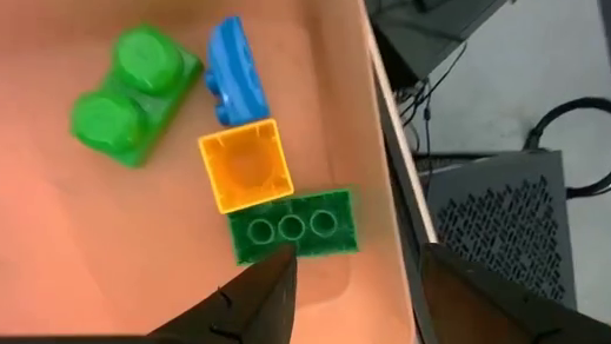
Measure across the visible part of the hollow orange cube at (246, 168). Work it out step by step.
True span ≈ 3.2 cm
Endpoints: (235, 128), (256, 204)
Apparent span = √((256 − 235)² + (204 − 128)²) = 79 px
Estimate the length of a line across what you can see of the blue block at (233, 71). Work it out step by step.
True span ≈ 2.2 cm
Endpoints: (206, 79), (254, 65)
Apparent span = √((254 − 206)² + (79 − 65)²) = 50 px
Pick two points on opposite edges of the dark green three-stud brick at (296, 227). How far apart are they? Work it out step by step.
True span ≈ 6.3 cm
Endpoints: (231, 237), (353, 219)
Apparent span = √((353 − 231)² + (237 − 219)²) = 123 px
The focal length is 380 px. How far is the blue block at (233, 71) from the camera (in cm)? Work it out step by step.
Distance from the camera = focal length × true span ÷ apparent span = 380 × 2.2 ÷ 50 = 16.7 cm
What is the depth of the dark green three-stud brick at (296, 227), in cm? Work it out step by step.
Distance from the camera = focal length × true span ÷ apparent span = 380 × 6.3 ÷ 123 = 19.5 cm
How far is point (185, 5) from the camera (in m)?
0.180
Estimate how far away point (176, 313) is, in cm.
20.8
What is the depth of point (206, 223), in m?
0.207
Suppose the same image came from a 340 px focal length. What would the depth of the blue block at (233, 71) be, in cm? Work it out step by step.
Distance from the camera = focal length × true span ÷ apparent span = 340 × 2.2 ÷ 50 = 15.0 cm
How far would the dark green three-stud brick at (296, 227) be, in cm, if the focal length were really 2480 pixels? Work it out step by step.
Distance from the camera = focal length × true span ÷ apparent span = 2480 × 6.3 ÷ 123 = 127.0 cm
